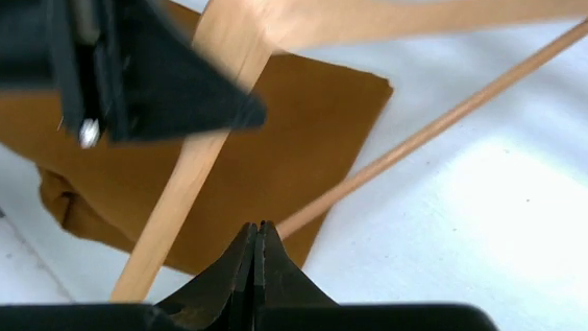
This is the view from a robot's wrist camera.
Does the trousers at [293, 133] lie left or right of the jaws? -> right
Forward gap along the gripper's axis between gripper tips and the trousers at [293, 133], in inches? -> 8.1
